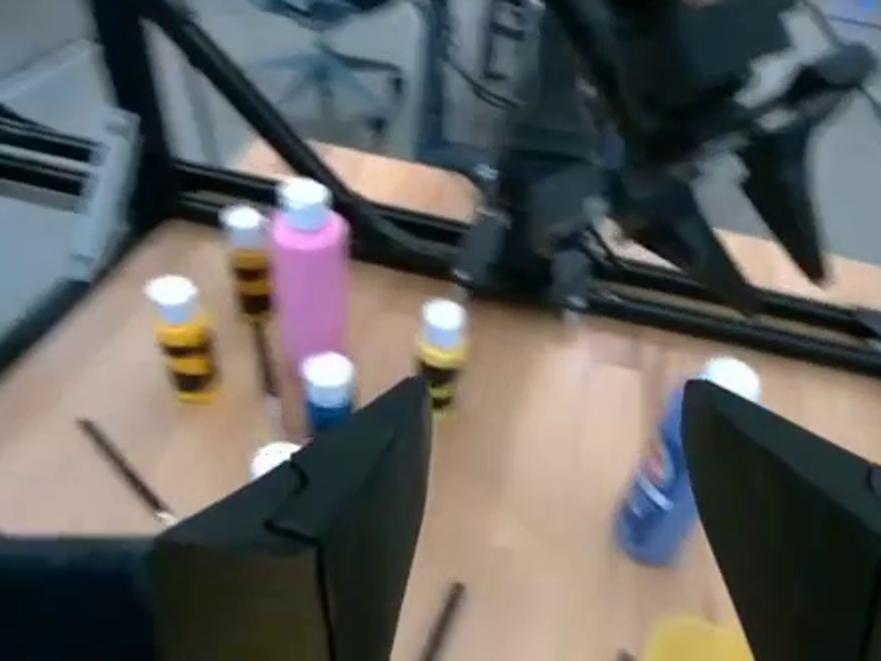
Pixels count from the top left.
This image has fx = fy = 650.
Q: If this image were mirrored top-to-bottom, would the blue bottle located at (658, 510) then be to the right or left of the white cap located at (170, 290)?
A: right
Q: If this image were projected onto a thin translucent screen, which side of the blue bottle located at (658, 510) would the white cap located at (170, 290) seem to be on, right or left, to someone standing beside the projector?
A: left
